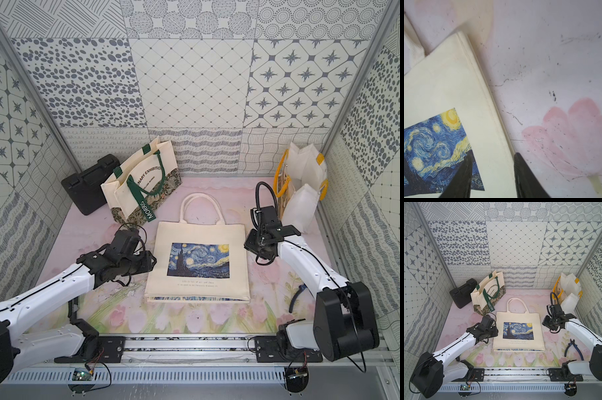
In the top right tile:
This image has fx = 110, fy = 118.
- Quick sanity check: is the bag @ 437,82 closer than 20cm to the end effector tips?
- Yes.
